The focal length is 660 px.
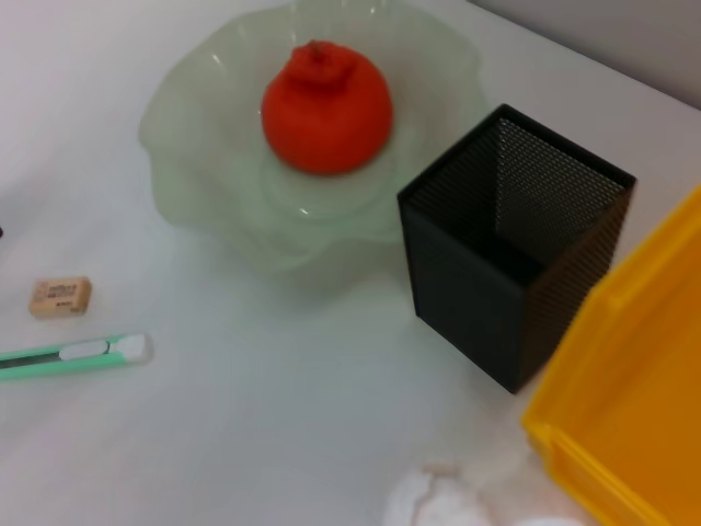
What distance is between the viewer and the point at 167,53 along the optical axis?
1.788 ft

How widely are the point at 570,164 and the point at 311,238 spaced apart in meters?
0.175

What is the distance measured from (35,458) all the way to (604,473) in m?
0.289

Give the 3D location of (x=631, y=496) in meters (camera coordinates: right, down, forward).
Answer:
(0.103, 0.088, 0.253)

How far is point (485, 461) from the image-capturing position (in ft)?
1.076

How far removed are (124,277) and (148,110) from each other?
107mm

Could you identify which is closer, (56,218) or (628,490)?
(628,490)

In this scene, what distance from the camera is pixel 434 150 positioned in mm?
432

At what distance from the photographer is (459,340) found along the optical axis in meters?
0.349

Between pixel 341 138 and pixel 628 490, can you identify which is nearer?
pixel 628 490

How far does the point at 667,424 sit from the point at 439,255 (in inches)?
5.65

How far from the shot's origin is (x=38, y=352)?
0.392 metres

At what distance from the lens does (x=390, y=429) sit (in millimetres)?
344

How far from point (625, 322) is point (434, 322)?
0.124 meters

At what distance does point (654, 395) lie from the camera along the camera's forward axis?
13.13 inches

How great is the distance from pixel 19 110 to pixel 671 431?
510mm

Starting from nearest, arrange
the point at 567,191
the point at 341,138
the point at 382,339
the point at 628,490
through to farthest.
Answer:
the point at 628,490, the point at 567,191, the point at 382,339, the point at 341,138

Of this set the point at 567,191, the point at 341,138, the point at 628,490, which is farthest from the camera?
the point at 341,138

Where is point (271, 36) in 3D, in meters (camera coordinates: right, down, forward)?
(-0.060, -0.159, 0.465)

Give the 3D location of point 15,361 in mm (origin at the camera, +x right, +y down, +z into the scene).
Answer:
(-199, 56, 391)

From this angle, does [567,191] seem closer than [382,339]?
Yes

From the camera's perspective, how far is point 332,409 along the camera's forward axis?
35.4 cm

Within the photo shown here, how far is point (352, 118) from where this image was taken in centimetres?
41.5
